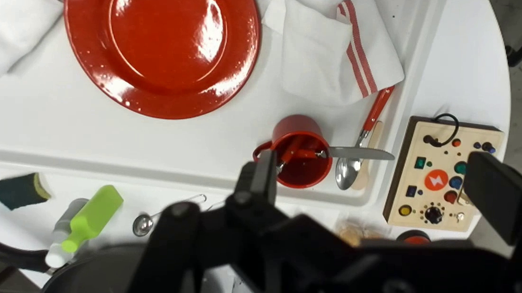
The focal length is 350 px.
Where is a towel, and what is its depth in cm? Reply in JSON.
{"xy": [335, 24], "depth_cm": 40.3}
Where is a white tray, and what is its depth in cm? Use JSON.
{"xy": [70, 132], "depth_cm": 53.2}
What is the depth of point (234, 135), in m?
0.554
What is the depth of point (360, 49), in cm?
46.8
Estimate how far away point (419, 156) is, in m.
0.539
